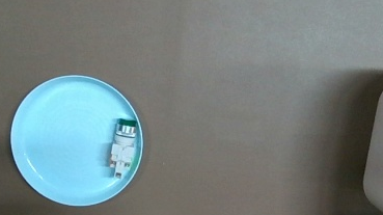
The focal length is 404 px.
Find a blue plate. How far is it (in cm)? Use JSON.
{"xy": [78, 139], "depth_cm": 57.6}
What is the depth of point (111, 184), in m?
0.587
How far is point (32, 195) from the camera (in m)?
0.597
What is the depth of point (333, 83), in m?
0.558
